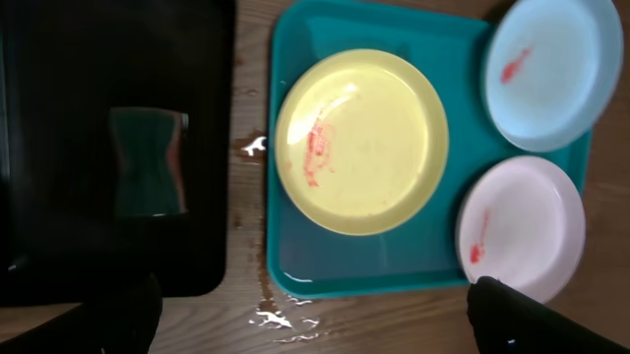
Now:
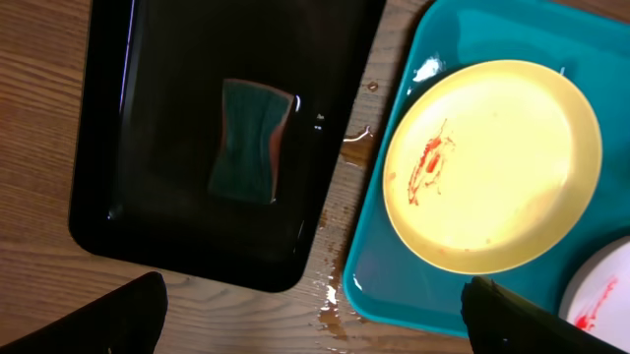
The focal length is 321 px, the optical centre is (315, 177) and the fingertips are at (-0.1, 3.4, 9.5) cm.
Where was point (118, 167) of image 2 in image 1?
[13, 215]
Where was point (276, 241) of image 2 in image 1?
[195, 247]
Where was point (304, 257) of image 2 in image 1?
[225, 255]
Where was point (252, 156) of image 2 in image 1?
[151, 174]
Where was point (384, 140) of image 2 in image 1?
[270, 135]
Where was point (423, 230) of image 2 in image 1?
[328, 206]
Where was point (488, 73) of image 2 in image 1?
[342, 63]
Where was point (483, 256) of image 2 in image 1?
[384, 215]
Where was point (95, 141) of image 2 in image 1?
out of view
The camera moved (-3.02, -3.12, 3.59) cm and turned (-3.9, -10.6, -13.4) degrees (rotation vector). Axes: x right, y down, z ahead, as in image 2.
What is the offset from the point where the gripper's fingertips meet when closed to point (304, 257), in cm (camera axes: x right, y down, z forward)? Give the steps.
Same point in image 1: (225, 255)
Lens distortion: small
Without the rotation = (225, 255) rotated by (3.9, 10.6, 13.4) degrees = (275, 215)
Disparity in y = 215 - 257 = -42 px
Pixels from centre = 215 - 177 = 38 px
Depth = (focal length × move down - pixels from centre × move ahead) / disparity = (321 × (-3.12) - 38 × 3.59) / (-42) = (-1001.52 - 136.42) / (-42) = -1137.94 / (-42) = 27.1 cm
Right of the camera = (x - centre x) × depth / focal length = (304 - 315) × 27.1 / 321 = -0.9 cm
Down from the camera = (y - centre y) × depth / focal length = (257 - 177) × 27.1 / 321 = 6.8 cm
Offset = (right, down, depth) - fingertips = (-0.9, 6.8, 27.1) - (-0.1, 3.4, 9.5) = (-0.8, 3.4, 17.6) cm
Is that point where the fingertips would close? no
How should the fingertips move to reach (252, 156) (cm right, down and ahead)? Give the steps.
Same point in image 1: (151, 174)
Lens distortion: small
Without the rotation = (151, 174) rotated by (3.9, 10.6, 13.4) degrees = (226, 124)
Disparity in y = 124 - 156 = -32 px
Pixels from centre = 124 - 177 = -53 px
Depth = (focal length × move down - pixels from centre × move ahead) / disparity = (321 × (-3.12) - (-53) × 3.59) / (-32) = (-1001.52 - (-190.27)) / (-32) = -811.25 / (-32) = 25.4 cm
Right of the camera = (x - centre x) × depth / focal length = (252 - 315) × 25.4 / 321 = -5.0 cm
Down from the camera = (y - centre y) × depth / focal length = (156 - 177) × 25.4 / 321 = -1.7 cm
Offset = (right, down, depth) - fingertips = (-5.0, -1.7, 25.4) - (-0.1, 3.4, 9.5) = (-4.9, -5.1, 15.9) cm
Is that point where the fingertips would close? no
